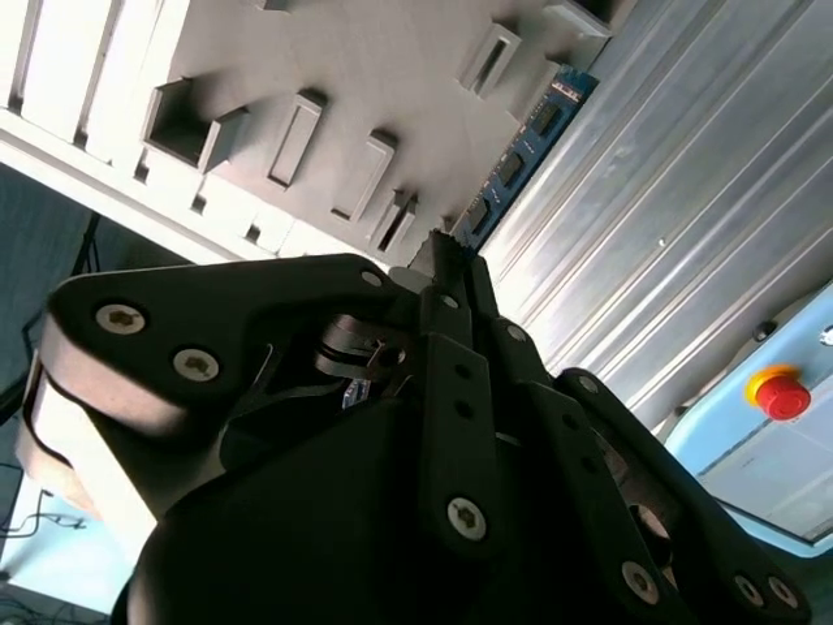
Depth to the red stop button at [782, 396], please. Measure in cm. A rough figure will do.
33 cm, roughly.

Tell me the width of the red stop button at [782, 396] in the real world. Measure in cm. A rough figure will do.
It measures about 3 cm.

